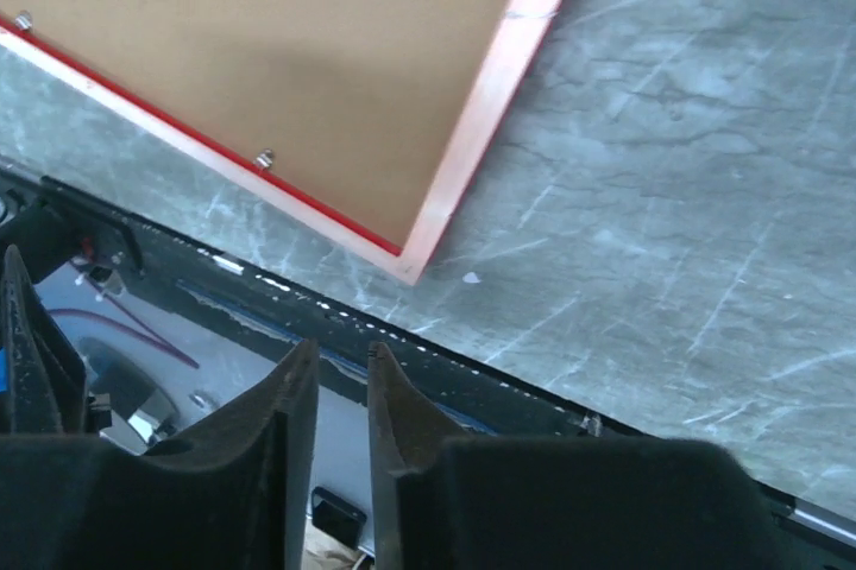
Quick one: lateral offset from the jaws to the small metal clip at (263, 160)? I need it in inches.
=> It comes to 2.2 inches left.
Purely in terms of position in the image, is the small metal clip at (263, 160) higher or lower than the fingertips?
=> In the image, the small metal clip at (263, 160) appears higher than the fingertips.
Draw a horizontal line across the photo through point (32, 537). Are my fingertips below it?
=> No.
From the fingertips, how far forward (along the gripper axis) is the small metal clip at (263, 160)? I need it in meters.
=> 0.177 meters.
